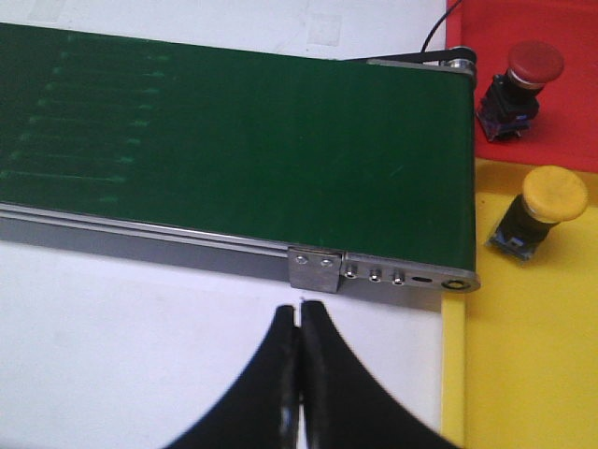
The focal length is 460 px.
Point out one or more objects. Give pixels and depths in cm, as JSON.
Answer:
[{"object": "red button", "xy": [523, 76], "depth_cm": 32.6}, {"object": "yellow button", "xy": [547, 207], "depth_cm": 27.7}, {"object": "yellow tray", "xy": [523, 375], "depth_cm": 30.5}, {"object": "red tray", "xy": [561, 22], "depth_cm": 45.2}]

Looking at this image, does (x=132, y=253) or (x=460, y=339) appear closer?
(x=460, y=339)

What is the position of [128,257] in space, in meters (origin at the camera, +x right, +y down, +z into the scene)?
(-0.126, 0.033, 0.348)

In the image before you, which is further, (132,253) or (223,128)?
(132,253)

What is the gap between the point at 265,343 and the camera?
91mm

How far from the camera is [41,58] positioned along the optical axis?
344 millimetres

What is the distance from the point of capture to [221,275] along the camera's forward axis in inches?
13.38

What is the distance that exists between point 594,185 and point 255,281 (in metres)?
0.262

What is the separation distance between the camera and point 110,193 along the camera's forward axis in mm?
291

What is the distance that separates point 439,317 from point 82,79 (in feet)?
0.999

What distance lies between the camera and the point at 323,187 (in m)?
0.291

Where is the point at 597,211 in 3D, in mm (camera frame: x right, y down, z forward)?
(233, -1, 358)

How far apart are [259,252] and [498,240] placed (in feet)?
0.567

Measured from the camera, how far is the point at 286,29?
0.455 meters

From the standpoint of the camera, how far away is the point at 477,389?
301 mm

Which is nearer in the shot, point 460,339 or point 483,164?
point 460,339

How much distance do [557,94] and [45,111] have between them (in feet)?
1.372

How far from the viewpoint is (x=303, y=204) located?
0.286 m
